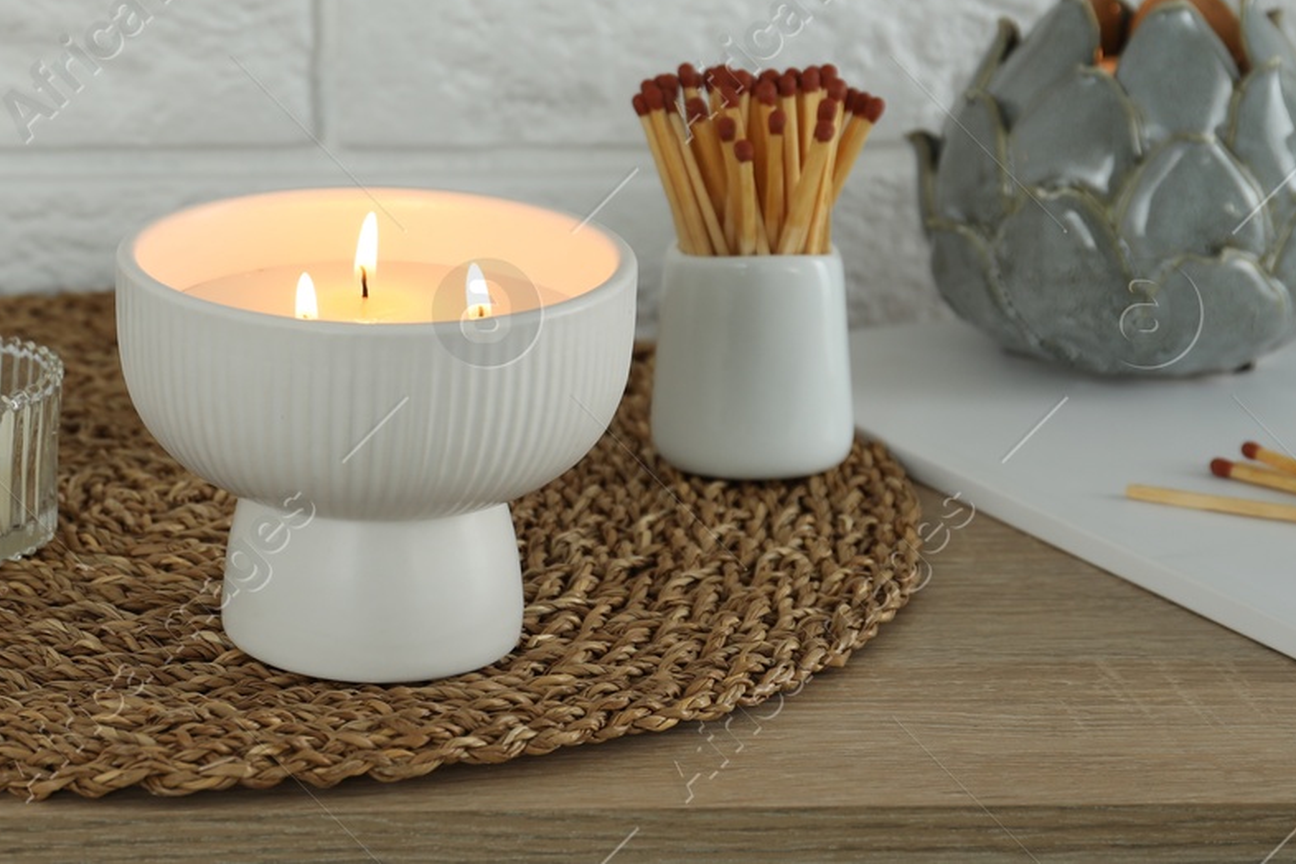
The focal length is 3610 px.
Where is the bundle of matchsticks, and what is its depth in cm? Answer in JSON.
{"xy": [756, 155], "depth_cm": 97.2}
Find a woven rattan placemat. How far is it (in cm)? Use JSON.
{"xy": [109, 601], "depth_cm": 90.5}
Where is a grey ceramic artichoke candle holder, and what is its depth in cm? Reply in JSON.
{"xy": [1143, 185], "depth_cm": 99.6}
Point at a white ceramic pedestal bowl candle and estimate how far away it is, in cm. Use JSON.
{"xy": [376, 406], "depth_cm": 83.4}
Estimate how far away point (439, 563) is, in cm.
86.1
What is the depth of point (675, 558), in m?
0.924
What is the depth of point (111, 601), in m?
0.905
